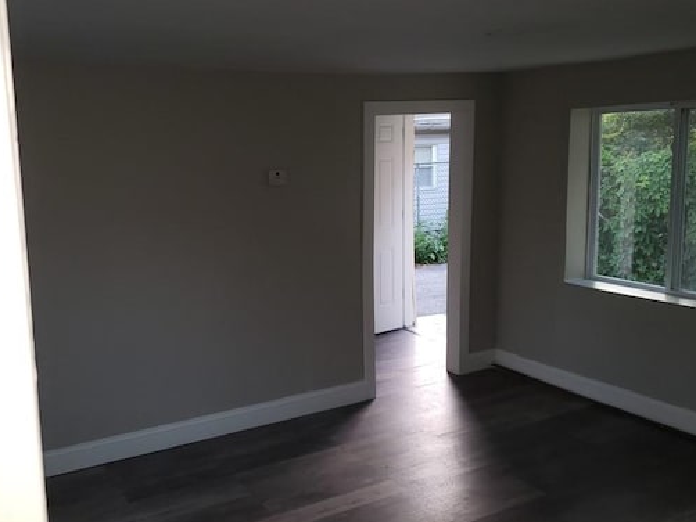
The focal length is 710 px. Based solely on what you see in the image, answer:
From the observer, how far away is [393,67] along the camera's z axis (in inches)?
164

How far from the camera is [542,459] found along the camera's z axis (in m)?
4.01

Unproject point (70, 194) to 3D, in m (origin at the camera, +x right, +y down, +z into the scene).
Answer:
(-1.45, -0.35, 3.69)

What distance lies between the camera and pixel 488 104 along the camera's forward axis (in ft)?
16.9

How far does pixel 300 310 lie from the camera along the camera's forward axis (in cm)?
455

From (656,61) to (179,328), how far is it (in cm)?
317

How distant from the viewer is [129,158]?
383cm

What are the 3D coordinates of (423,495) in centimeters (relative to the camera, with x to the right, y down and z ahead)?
(38, 118, 362)

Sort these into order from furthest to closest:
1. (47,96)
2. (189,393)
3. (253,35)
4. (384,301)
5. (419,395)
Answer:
(384,301) > (419,395) > (189,393) > (47,96) > (253,35)

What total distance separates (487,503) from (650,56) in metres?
2.69

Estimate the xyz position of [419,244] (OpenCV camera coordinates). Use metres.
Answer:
(1.07, -0.25, 10.76)

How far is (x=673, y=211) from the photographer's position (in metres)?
4.29

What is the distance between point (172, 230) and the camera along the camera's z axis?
13.2 feet

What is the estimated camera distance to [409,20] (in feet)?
8.15

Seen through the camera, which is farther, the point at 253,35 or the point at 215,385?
the point at 215,385

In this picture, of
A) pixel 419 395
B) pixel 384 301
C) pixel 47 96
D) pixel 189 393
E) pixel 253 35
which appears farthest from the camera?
pixel 384 301

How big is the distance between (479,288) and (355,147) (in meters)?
1.55

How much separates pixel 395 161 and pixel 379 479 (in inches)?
134

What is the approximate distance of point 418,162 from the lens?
39.4 ft

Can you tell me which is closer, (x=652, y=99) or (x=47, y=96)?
(x=47, y=96)

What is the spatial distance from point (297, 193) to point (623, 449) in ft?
7.92

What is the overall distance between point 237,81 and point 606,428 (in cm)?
303

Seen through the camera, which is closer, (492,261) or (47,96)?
(47,96)
